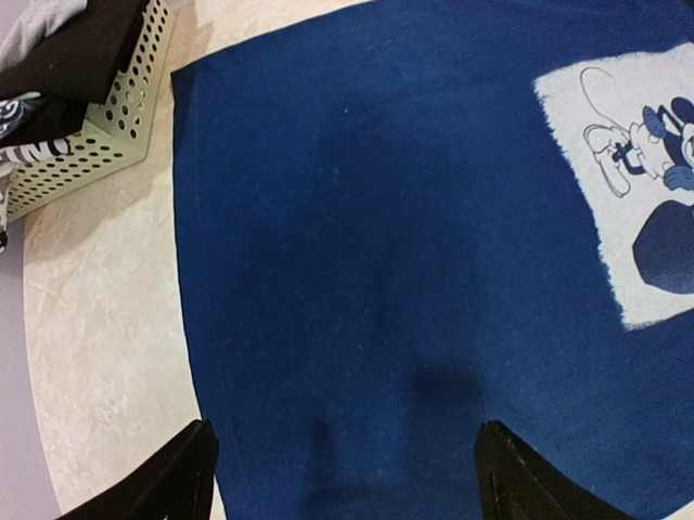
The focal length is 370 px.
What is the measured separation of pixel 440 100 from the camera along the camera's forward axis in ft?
0.720

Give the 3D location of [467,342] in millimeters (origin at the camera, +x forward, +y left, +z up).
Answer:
(185, -65, -47)

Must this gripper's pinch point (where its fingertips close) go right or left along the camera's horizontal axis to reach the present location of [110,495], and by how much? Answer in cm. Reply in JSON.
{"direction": "left", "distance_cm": 4.7}

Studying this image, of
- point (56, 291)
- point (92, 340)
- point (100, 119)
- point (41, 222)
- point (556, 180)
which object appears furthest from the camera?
point (41, 222)

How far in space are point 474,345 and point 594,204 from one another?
4.33 inches

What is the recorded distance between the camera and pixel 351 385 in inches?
7.70

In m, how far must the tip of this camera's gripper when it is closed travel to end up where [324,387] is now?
0.109

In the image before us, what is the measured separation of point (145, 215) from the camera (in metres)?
0.263

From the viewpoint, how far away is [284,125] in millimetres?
244

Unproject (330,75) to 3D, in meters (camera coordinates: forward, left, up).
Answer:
(0.245, 0.010, 0.129)

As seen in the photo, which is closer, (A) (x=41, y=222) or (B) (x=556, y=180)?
(B) (x=556, y=180)

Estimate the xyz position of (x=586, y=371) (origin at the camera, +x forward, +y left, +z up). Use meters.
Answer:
(0.164, -0.130, -0.063)

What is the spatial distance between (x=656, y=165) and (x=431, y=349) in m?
0.189

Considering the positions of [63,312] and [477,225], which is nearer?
[477,225]

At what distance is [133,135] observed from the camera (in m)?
0.259

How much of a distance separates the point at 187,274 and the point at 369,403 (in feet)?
0.484

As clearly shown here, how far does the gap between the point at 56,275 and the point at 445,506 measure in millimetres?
373

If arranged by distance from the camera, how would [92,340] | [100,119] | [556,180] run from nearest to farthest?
[556,180], [100,119], [92,340]

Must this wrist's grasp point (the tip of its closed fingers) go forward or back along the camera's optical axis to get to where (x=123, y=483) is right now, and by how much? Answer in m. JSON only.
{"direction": "back", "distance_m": 0.035}

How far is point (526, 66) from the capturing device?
21.0cm

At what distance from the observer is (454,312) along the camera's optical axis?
0.190 meters

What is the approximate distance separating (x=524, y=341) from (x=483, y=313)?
2.8 centimetres

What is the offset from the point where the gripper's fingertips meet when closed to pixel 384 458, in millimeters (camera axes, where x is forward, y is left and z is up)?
(88, -22, -59)

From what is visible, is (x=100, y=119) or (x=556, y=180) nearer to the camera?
(x=556, y=180)

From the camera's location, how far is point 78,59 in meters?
0.165

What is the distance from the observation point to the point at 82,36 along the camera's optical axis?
166mm

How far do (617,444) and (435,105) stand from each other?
233mm
